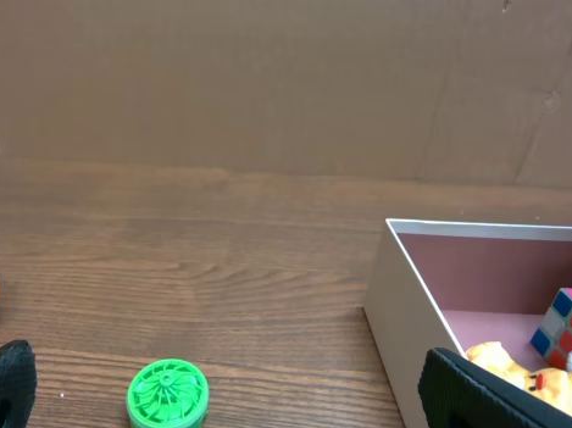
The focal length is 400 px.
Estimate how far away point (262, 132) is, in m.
0.58
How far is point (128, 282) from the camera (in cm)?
37.4
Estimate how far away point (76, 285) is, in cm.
36.7
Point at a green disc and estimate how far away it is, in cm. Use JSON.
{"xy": [168, 395], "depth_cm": 24.3}
